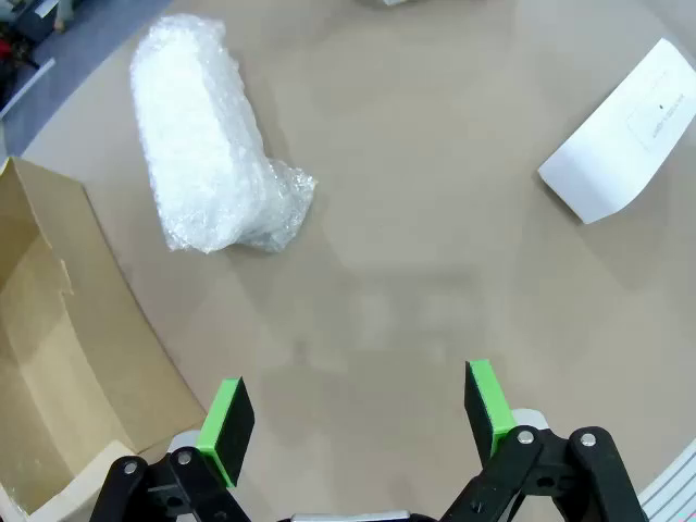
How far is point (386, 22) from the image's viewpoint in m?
0.268

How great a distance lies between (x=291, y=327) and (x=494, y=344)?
0.131 meters

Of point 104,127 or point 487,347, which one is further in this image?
point 104,127

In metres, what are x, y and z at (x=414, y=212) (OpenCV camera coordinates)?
(0.041, -0.035, 0.250)

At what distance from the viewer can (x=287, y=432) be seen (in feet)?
0.816

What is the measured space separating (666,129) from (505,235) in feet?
0.408

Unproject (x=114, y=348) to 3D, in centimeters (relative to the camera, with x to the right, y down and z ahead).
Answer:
(-15.3, 5.2, 22.1)

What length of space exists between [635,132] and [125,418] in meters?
0.325

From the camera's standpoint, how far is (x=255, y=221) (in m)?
0.208

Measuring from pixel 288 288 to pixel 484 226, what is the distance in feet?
0.438

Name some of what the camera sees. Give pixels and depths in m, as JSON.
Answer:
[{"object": "cardboard box", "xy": [54, 359], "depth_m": 0.283}]

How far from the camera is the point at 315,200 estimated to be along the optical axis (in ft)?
0.859

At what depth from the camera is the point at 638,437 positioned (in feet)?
0.687

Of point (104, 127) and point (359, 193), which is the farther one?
point (104, 127)

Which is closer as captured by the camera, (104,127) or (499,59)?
(499,59)

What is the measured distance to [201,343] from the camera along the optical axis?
26.5cm

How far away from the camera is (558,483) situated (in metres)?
0.085

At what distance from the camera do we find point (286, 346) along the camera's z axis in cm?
25.5
